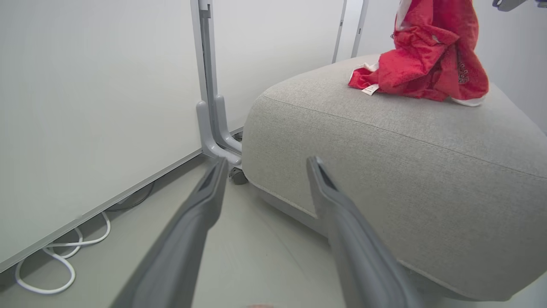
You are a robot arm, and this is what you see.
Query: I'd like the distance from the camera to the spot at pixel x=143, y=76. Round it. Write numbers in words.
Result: forty-nine centimetres
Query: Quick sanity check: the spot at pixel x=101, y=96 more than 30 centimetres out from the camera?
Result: yes
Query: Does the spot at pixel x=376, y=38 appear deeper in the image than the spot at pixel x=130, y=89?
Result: yes
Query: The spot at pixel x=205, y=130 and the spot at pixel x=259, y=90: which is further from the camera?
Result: the spot at pixel x=259, y=90
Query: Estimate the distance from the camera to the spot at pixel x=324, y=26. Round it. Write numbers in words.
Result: one hundred nineteen centimetres
